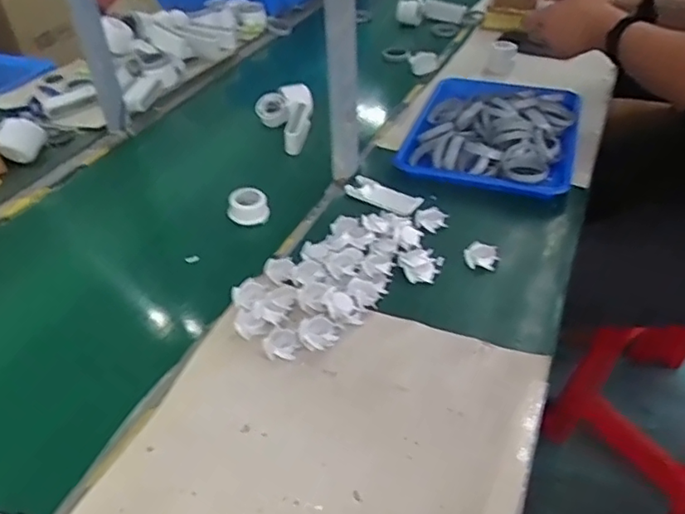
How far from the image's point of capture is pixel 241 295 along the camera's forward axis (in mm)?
652

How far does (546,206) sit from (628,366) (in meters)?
0.84

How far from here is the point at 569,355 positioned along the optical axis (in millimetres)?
1135

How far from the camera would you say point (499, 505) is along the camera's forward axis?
0.47 m

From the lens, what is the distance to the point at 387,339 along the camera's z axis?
0.61m

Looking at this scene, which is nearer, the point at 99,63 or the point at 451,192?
the point at 451,192

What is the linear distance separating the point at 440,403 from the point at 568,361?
0.70m

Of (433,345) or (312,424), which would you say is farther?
(433,345)

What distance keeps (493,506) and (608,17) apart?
0.73 m

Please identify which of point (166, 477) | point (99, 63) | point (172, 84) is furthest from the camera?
point (172, 84)

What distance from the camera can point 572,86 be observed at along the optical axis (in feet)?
3.65

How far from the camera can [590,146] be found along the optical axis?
878 millimetres

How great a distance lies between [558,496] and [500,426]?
2.585ft

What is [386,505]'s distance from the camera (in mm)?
477

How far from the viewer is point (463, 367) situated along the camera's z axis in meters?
0.58

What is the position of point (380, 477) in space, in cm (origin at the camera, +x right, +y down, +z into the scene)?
(3.2, 18.8, 49.6)

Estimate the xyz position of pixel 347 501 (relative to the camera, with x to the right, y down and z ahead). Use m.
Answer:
(0.004, 0.201, 0.479)

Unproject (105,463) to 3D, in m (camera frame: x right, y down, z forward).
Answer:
(-0.210, 0.183, 0.517)

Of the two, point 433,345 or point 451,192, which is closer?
point 433,345

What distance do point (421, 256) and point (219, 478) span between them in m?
0.34

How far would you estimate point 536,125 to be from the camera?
859 mm

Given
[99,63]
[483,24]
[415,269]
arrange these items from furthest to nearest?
[483,24]
[99,63]
[415,269]

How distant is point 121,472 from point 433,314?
1.126ft
